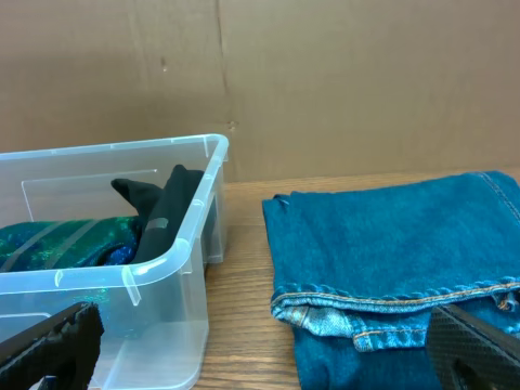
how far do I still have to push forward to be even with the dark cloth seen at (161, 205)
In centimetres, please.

Roughly 25.2 cm ahead of the tips.

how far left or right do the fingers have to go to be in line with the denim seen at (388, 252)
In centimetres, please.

Roughly 11.8 cm to the right.

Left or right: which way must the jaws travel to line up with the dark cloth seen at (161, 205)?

From what I can see, left.

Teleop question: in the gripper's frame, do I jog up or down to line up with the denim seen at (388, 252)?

In the end effector's frame, pointing straight at the denim seen at (388, 252) requires the gripper to move down.

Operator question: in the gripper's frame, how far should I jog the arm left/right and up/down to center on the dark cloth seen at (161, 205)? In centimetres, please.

Move 10.6 cm to the left and 9.0 cm down.

